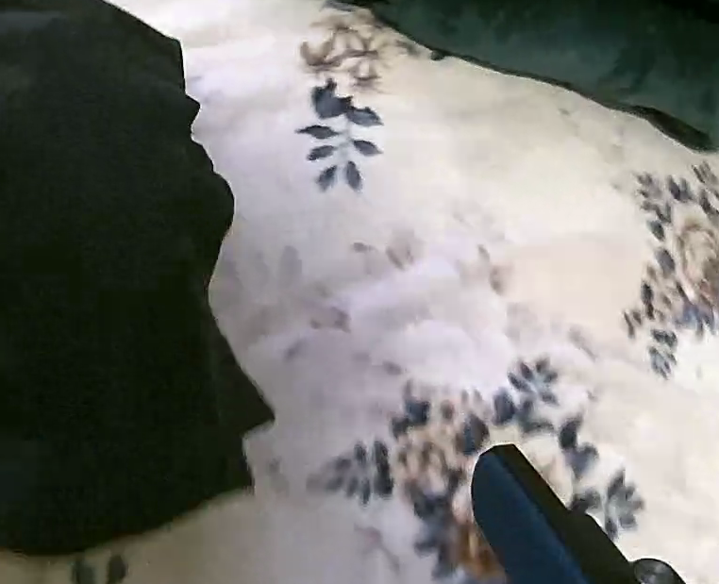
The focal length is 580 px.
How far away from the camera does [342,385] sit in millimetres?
311

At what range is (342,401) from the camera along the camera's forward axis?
0.308 m

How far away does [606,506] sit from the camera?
339mm

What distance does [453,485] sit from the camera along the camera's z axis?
0.310m

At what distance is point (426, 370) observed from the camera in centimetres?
32.8

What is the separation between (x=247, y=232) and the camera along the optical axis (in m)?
0.330
